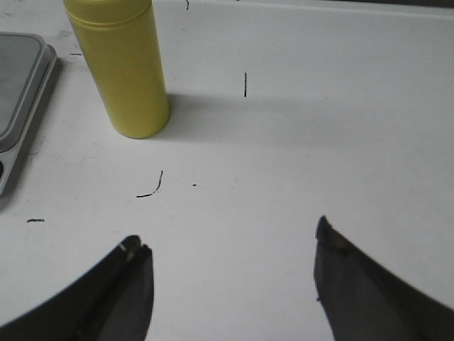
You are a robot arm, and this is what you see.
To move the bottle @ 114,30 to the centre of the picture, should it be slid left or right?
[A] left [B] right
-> B
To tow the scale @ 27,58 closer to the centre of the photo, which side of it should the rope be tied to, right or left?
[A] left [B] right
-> B
